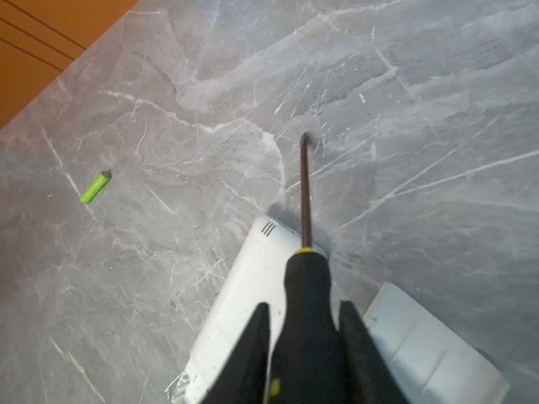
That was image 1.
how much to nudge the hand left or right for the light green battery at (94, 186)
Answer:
235 mm to the left.
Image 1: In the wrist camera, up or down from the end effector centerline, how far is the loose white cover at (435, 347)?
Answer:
36 mm down.
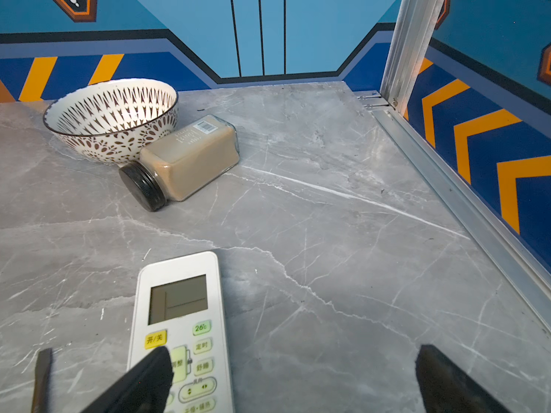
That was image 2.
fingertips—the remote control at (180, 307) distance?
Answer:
Approximately 100 mm.
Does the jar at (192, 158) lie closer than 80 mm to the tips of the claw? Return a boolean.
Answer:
False
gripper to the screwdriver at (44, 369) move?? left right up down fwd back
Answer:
148 mm to the left, 57 mm down and 34 mm forward.
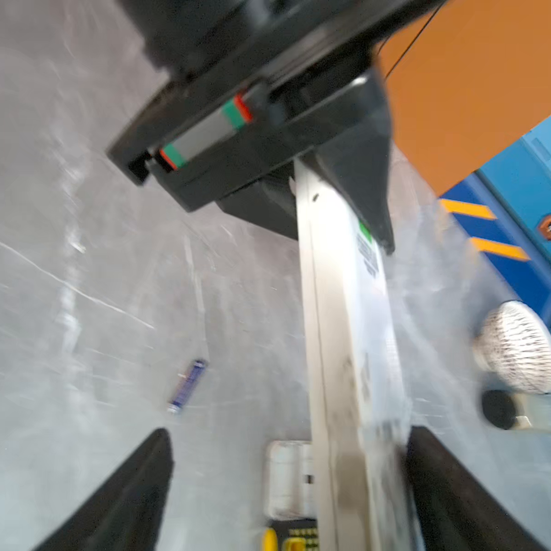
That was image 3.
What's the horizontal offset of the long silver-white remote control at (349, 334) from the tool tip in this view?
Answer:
17 mm to the right.
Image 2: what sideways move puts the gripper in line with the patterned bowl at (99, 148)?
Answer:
164 mm to the left.
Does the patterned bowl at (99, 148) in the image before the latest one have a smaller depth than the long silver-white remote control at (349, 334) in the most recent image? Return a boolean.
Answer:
False
